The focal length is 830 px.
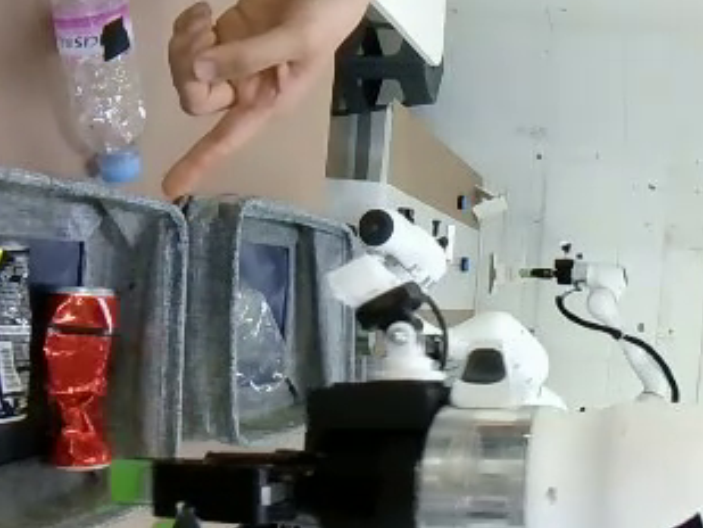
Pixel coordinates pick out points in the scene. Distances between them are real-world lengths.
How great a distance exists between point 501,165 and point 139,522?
3.175 metres

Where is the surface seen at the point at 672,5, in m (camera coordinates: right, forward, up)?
(1.352, 3.246, 1.128)

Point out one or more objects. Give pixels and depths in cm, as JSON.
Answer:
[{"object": "pink-labelled bottle", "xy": [96, 48], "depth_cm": 54.2}]

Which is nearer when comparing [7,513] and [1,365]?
[1,365]

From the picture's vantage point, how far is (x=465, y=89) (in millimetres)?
3770

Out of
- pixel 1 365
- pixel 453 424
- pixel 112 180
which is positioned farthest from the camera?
pixel 112 180

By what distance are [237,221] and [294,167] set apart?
29.3 centimetres

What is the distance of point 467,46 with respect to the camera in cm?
377.6

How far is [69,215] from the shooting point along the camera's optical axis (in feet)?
1.886

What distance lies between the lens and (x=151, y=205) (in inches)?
22.83

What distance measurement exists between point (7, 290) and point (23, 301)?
16 mm

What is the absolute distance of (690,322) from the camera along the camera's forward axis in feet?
11.059

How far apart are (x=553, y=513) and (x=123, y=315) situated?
0.396 meters

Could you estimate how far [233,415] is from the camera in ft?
2.277

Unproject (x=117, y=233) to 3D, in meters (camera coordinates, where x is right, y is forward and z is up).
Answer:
(-0.179, 0.614, 0.025)

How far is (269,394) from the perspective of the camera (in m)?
0.921

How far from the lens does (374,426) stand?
1.265ft

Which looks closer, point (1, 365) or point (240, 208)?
point (1, 365)
